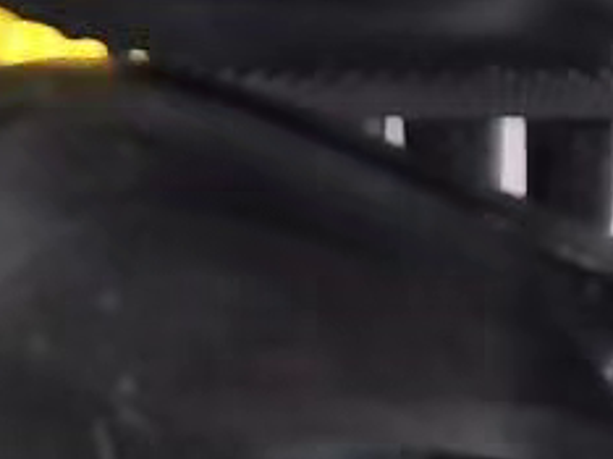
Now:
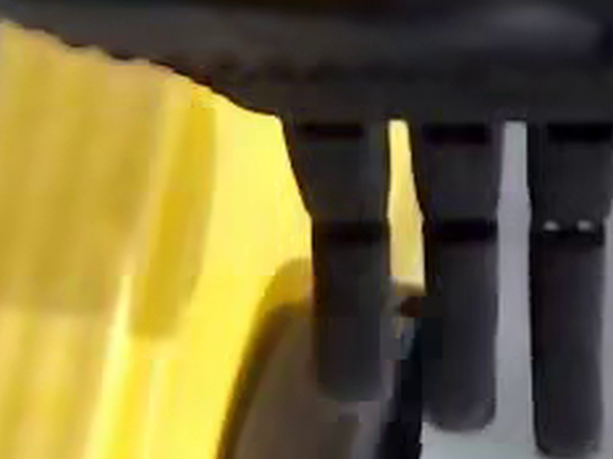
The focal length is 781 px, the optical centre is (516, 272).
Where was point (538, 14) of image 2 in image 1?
on the gripper
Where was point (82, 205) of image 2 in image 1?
out of view
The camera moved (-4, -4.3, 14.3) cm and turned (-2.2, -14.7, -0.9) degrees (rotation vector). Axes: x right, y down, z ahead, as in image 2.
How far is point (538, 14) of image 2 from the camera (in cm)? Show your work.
Match in image 1: it moves with the camera, so can't triangulate
Depth ≈ 4.9 cm
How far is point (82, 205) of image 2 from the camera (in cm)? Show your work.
Match in image 1: out of view, so can't triangulate
Depth ≈ 17.5 cm
